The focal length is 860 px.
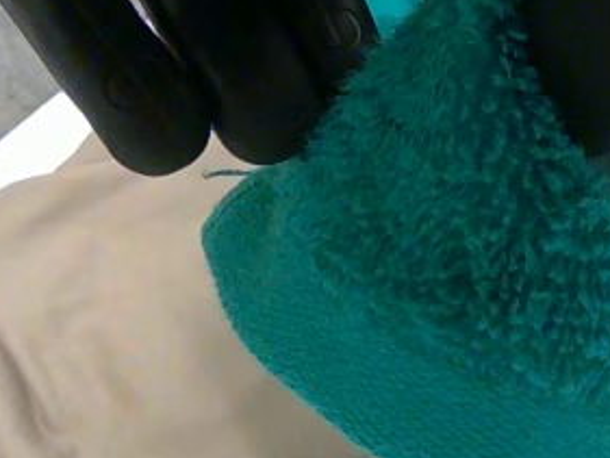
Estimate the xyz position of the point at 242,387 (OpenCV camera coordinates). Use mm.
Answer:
(-19, 49, 272)

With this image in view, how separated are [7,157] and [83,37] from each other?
48.6 cm

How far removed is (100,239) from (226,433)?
0.097 metres

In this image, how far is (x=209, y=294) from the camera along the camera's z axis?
0.296m

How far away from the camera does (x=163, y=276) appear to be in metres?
0.307

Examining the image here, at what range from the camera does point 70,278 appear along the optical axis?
0.317 meters

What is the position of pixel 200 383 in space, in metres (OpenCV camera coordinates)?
(-0.033, 0.049, 0.278)

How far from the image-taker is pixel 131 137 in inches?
4.73

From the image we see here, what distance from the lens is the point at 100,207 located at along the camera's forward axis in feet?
1.079

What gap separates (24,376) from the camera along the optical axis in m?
0.303

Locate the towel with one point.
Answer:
(491, 274)

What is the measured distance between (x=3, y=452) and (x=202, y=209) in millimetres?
105

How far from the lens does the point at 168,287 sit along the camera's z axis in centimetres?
30.4

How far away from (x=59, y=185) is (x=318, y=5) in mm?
227

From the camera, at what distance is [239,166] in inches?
12.81
